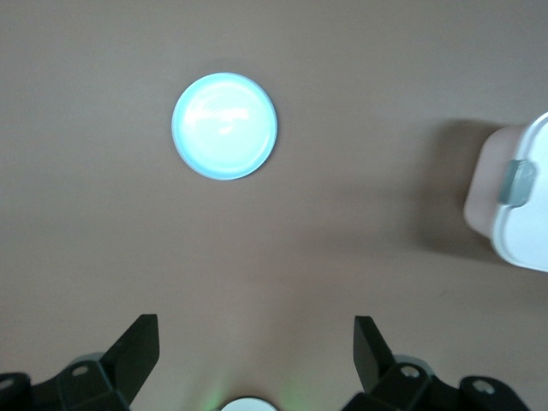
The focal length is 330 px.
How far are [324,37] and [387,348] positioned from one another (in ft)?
1.872

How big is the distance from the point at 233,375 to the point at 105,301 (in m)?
0.308

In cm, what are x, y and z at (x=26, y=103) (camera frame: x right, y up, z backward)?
(-45.6, 19.3, -59.9)

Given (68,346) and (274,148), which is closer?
(274,148)

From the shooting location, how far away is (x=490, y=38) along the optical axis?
566 millimetres

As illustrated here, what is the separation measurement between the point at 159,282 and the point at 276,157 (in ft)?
1.116

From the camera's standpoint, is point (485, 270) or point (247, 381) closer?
point (485, 270)

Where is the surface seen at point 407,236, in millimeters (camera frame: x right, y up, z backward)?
(252, -53, -639)

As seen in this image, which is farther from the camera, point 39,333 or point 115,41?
point 39,333

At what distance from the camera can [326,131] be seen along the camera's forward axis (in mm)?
602

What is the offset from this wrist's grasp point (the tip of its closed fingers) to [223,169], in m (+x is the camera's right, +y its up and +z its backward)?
(-0.088, 0.136, -0.446)

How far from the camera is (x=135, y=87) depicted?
1.939 ft

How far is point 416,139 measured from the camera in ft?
1.978

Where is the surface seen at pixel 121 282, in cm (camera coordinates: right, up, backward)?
(-31.4, -14.7, -66.7)

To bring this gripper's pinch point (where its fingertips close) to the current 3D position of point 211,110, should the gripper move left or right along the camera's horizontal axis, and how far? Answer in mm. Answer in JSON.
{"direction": "left", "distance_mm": 105}

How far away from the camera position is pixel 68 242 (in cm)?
65.1

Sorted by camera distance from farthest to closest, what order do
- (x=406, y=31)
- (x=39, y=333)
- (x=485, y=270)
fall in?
(x=39, y=333), (x=485, y=270), (x=406, y=31)

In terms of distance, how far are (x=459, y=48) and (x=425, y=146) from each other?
0.571 feet

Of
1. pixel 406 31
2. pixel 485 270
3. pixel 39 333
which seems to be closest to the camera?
pixel 406 31

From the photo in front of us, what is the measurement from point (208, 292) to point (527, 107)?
686mm

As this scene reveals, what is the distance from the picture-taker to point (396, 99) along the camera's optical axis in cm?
58.9

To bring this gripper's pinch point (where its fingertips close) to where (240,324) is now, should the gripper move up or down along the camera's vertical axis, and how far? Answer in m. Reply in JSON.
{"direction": "down", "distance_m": 0.174}

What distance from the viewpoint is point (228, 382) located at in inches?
27.96

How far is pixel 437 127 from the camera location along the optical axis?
59.8 centimetres

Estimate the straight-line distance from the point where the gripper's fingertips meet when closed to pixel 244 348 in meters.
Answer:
0.578

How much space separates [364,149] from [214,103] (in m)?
0.283

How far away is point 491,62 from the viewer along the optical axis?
574 mm
